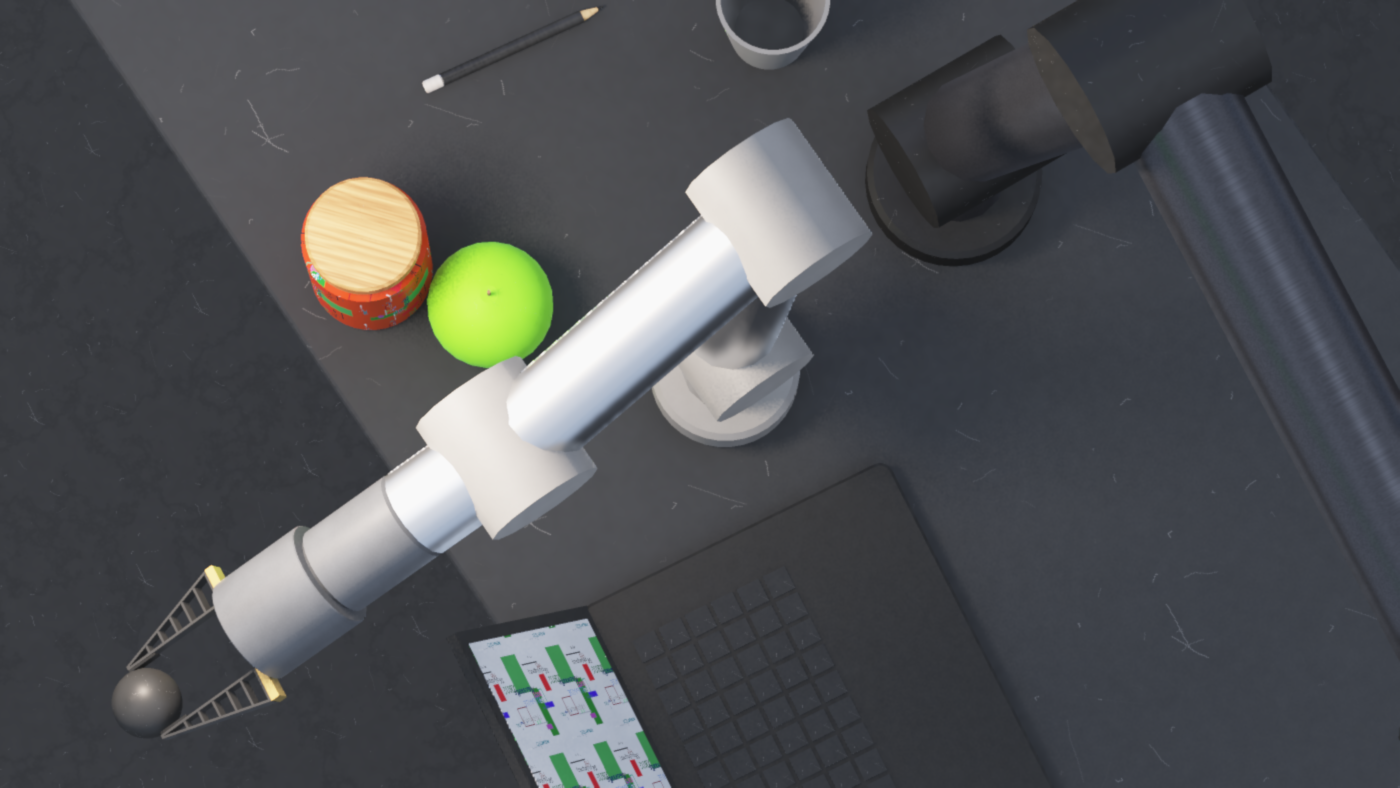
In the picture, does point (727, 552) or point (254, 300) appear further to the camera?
point (254, 300)

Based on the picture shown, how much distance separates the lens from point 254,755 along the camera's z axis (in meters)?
4.405

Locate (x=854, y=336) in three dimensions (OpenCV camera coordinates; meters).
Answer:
(0.102, -0.038, 3.557)

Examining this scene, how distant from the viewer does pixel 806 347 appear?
11.136ft

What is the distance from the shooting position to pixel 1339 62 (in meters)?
4.514

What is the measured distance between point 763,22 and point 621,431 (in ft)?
0.954

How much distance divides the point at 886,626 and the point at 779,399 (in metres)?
0.164

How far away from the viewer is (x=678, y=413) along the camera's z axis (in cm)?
351.1

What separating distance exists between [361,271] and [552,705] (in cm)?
30.2

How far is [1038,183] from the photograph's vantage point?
3541 mm

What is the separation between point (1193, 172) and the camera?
2.772 meters

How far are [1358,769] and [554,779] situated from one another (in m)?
0.548

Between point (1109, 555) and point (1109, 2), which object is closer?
point (1109, 2)

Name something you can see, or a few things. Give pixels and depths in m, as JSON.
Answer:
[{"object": "ball", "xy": [146, 702], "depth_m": 3.241}, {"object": "pen", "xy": [508, 49], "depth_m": 3.576}]

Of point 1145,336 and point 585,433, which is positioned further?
point 1145,336

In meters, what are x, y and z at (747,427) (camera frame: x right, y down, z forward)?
(0.031, 0.022, 3.510)

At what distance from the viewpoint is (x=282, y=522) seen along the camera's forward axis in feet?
14.556

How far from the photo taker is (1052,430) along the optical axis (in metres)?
3.548
